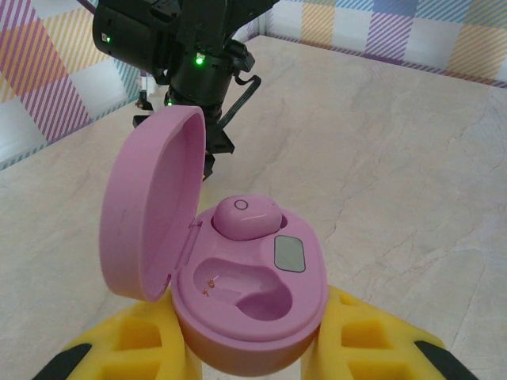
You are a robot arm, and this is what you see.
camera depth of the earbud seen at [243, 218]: 3.6 inches.
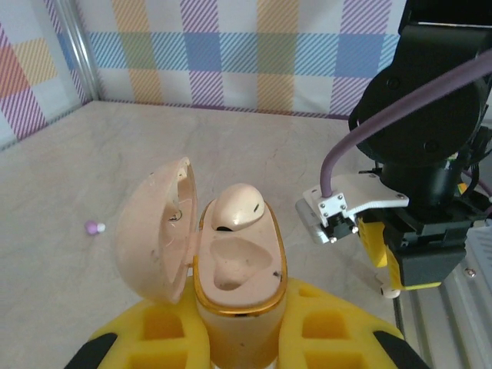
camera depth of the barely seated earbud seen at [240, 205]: 3.4 inches.
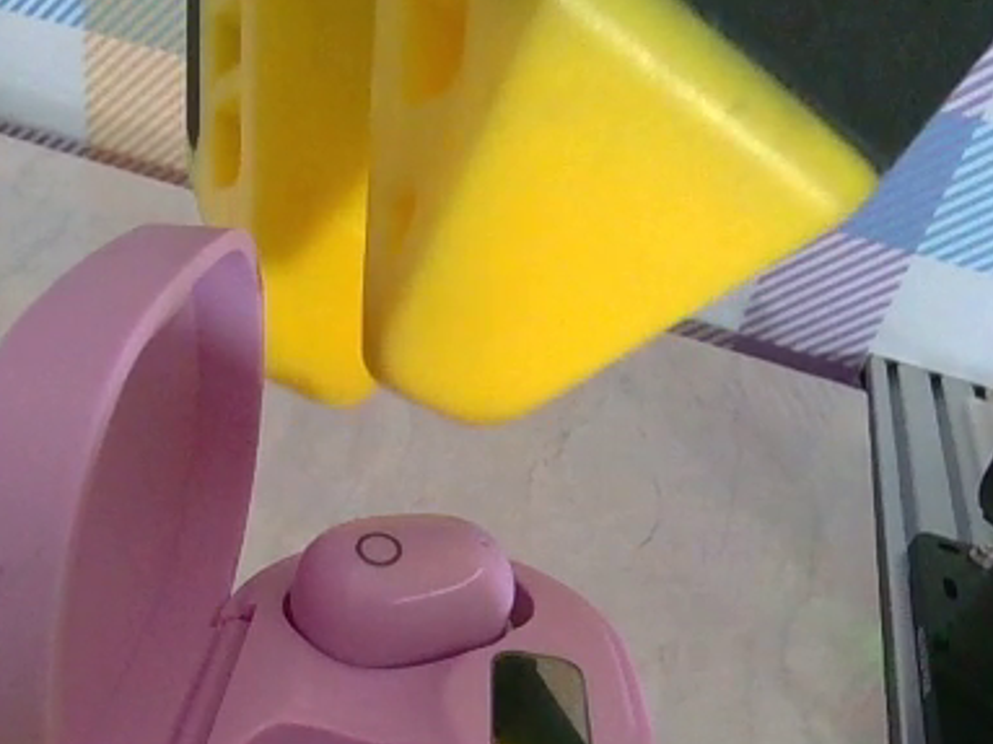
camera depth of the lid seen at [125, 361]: 2.4 inches.
